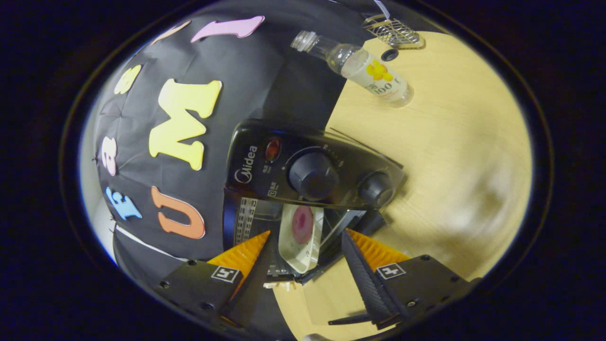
The depth of the spot at (256,192) is 10.3 centimetres.
The depth of the spot at (318,65) is 35.2 centimetres.
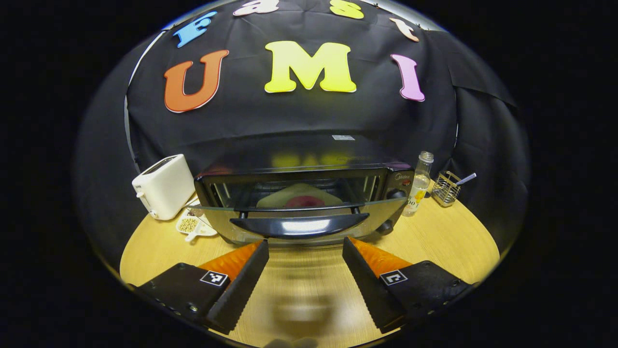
The depth of the spot at (241,104) is 41.4 centimetres.
The depth of the spot at (366,102) is 45.8 centimetres.
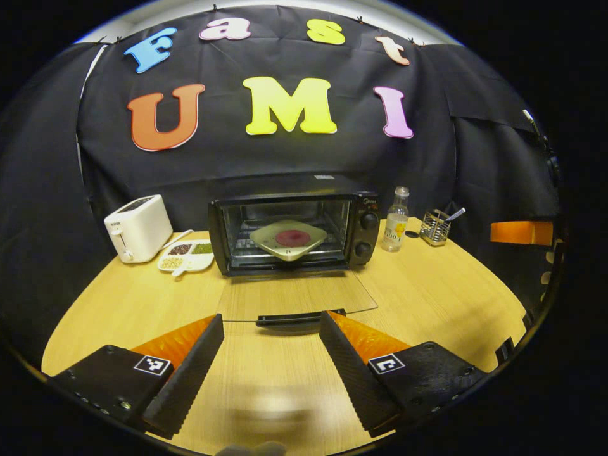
The depth of the dark red round food at (293,238) is 43.3 centimetres.
The depth of the white toaster at (138,228) is 36.2 centimetres.
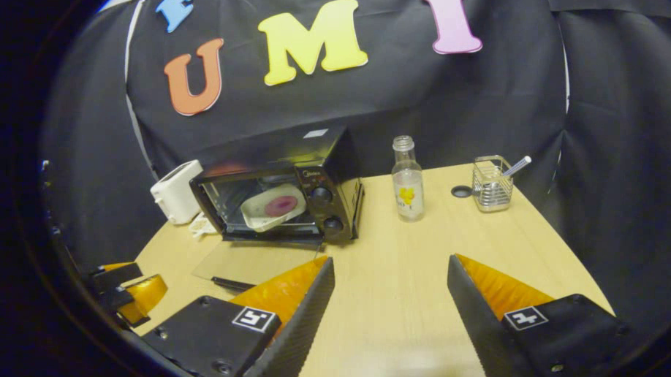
The depth of the spot at (247,48) is 61.4 centimetres.
The depth of the spot at (426,245) is 38.6 centimetres.
